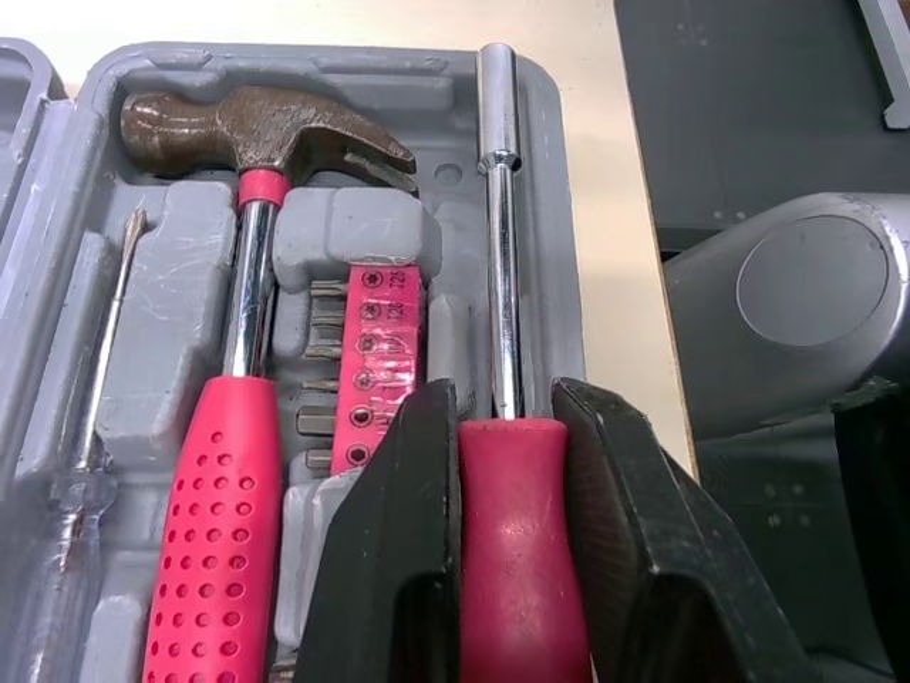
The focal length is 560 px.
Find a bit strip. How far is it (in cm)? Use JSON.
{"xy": [366, 369], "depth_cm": 11.6}
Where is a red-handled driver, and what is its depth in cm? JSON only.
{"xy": [499, 214], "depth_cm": 11.5}
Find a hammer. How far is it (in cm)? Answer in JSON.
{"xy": [242, 429], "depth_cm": 10.9}
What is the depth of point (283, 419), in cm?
11.9
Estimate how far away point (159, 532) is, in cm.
11.2
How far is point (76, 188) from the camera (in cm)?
12.5
